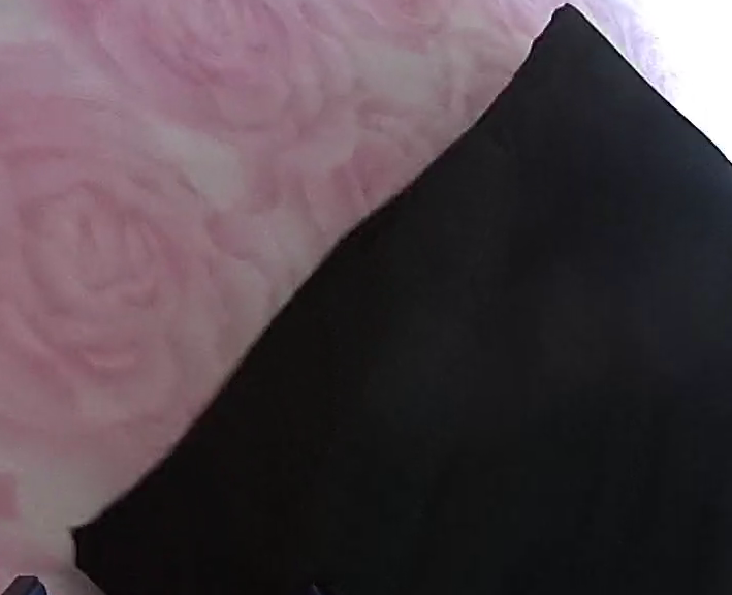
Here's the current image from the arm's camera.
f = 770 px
depth of the spot at [418, 110] relative to the spot at [2, 190], how much more
1: 11 centimeters
2: 8 centimeters
3: 5 centimeters
1

So is the spot at [253, 244] further from the camera than 49 centimeters, would you say?
1: Yes
2: No
2

Taking depth into account, what's the distance between the spot at [253, 244] and the spot at [418, 110]?
1: 24 centimeters
2: 2 centimeters
3: 5 centimeters
4: 11 centimeters
4

What's the depth of the spot at [138, 318] in this frame?
1: 20 centimeters
2: 12 centimeters
1

